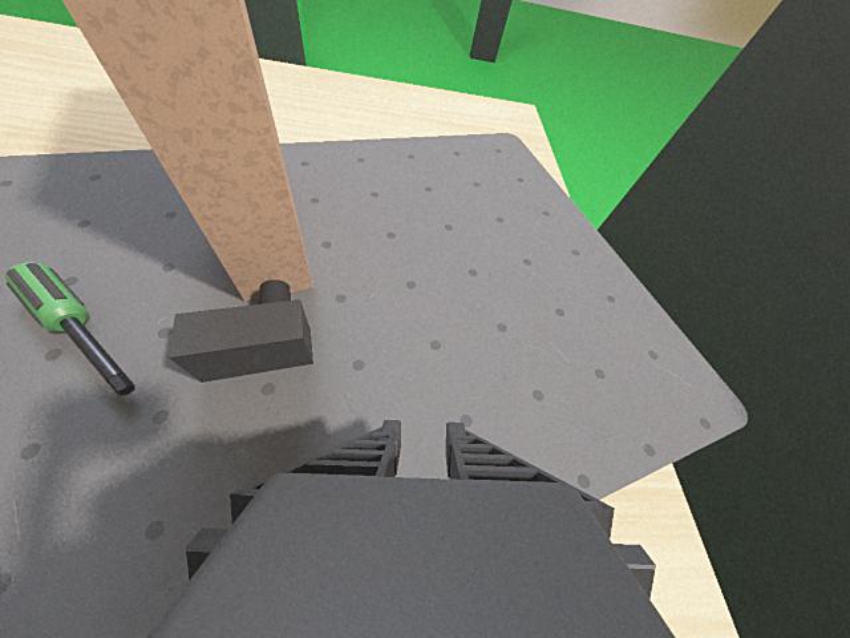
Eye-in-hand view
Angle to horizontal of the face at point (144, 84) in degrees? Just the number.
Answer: 90
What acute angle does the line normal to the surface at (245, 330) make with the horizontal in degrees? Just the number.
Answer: 90
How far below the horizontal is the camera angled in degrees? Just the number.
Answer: 57
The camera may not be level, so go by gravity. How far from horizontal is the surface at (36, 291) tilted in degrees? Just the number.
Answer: 7
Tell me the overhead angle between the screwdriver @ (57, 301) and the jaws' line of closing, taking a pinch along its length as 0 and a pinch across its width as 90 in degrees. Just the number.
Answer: 37
